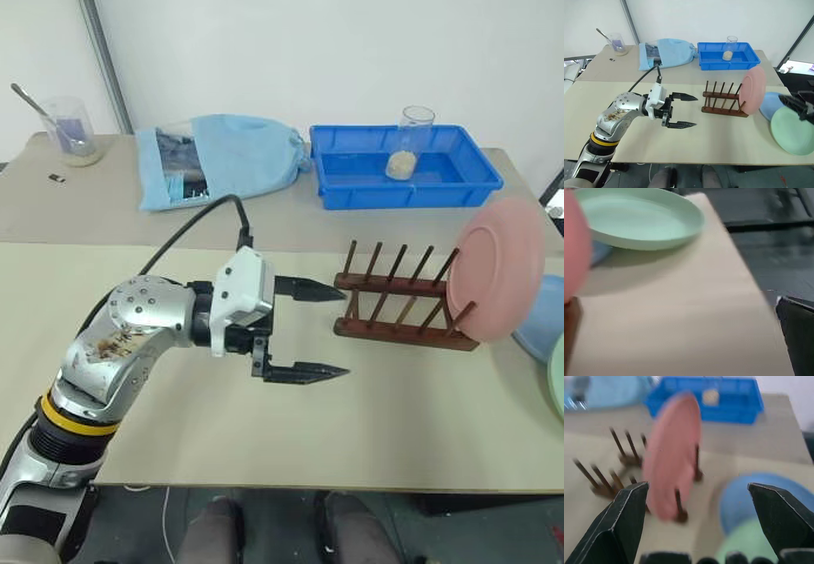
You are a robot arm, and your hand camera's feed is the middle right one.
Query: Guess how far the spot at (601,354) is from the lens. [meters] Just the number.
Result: 0.327
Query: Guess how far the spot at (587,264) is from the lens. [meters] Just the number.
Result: 0.332
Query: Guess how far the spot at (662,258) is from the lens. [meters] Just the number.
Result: 0.468
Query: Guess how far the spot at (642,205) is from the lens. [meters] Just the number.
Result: 0.586
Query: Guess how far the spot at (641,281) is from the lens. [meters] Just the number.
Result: 0.428
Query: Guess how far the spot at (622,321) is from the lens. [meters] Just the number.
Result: 0.366
